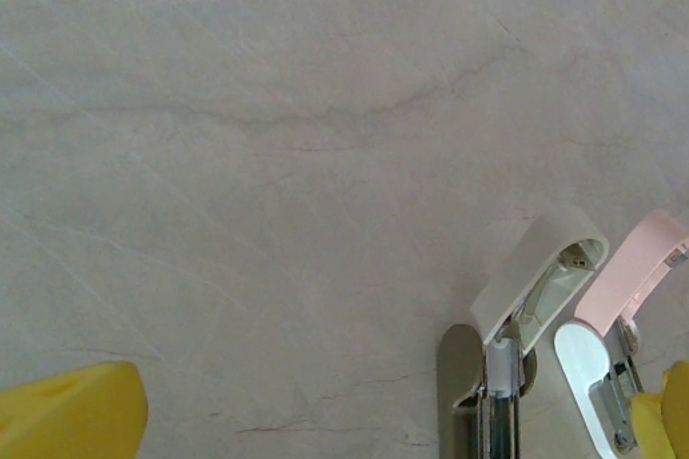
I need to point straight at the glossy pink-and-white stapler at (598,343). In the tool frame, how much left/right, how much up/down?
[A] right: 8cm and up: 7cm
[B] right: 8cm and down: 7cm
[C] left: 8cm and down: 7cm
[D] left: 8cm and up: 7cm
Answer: B
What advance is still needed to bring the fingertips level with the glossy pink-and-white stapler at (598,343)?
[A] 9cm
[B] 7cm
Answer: A
